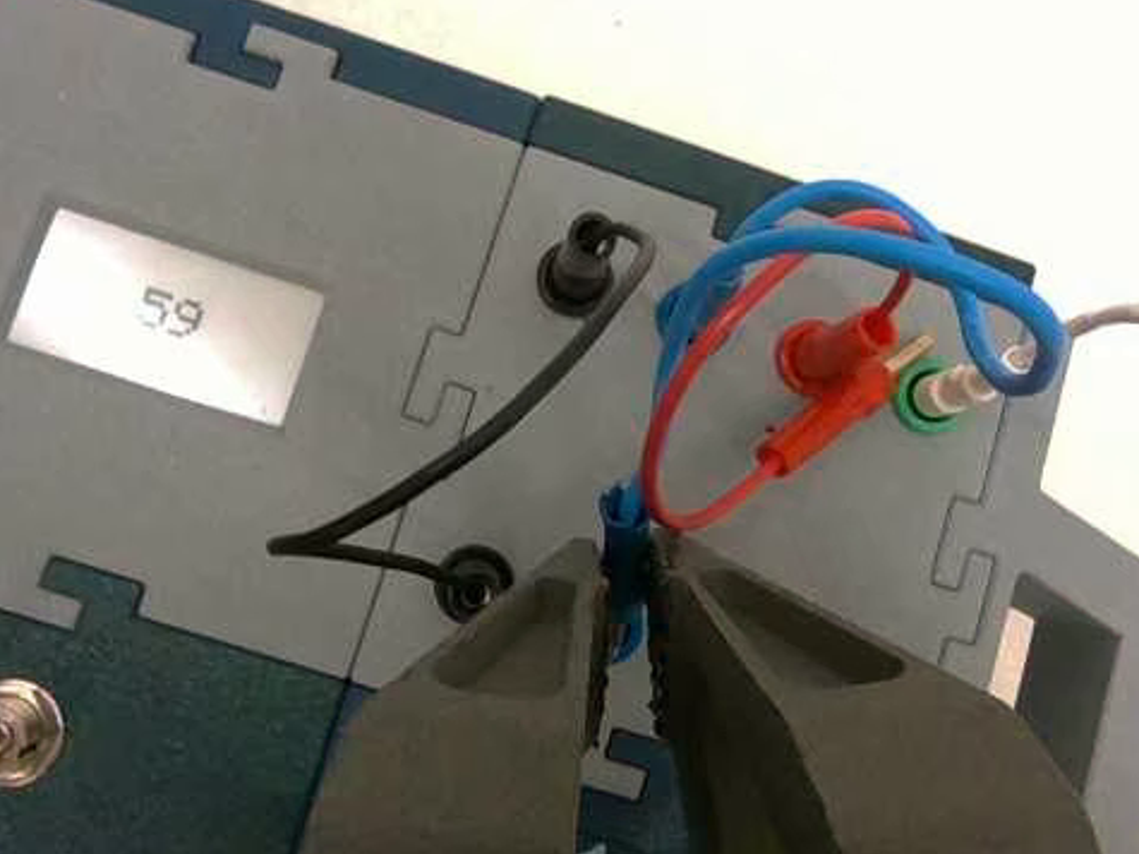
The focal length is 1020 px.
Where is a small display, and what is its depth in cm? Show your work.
Pixel: (137, 308)
Edge pixels: (30, 273), (302, 361)
Apparent size = sqrt((302 - 30)**2 + (361 - 273)**2) = 286 px
Physical size ~ 4.9 cm
Distance from the camera = focal length * physical size / apparent size = 1020 * 4.9 / 286 = 17.5 cm
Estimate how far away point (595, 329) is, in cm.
17.9
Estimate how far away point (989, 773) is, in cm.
7.4
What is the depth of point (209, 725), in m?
0.171
